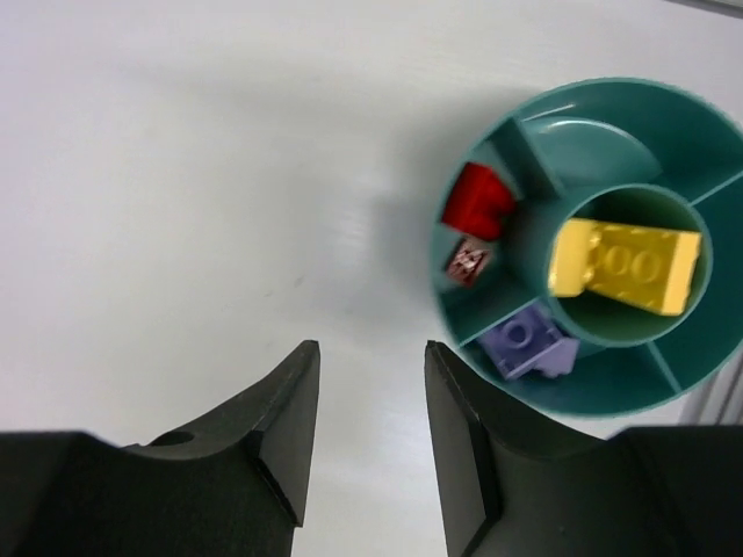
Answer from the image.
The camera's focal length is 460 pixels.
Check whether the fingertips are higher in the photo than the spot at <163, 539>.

Yes.

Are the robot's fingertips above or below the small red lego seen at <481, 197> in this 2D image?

The robot's fingertips appear below the small red lego seen at <481, 197> in the 2D image.

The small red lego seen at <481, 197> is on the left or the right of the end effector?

Hmm, right.

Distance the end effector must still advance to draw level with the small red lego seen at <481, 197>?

Roughly 0.080 m ahead of the tips.

